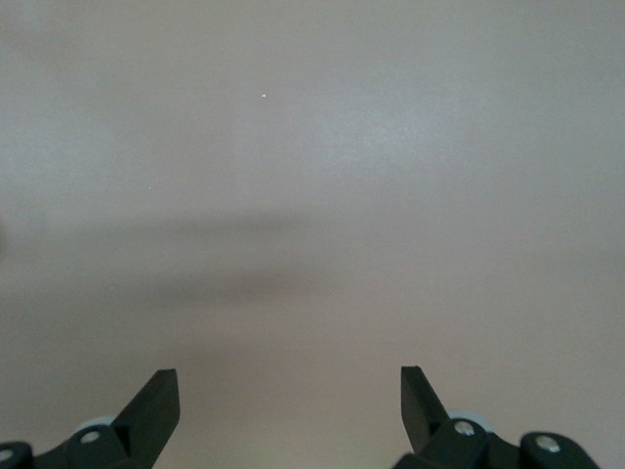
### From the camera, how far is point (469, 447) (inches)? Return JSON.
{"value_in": 3.8}

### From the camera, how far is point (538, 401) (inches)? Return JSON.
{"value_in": 25.2}

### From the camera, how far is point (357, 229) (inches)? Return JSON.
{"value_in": 23.3}

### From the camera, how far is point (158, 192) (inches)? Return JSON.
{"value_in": 23.0}

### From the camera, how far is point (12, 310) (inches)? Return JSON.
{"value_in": 24.3}

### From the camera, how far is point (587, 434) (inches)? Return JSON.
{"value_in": 25.6}

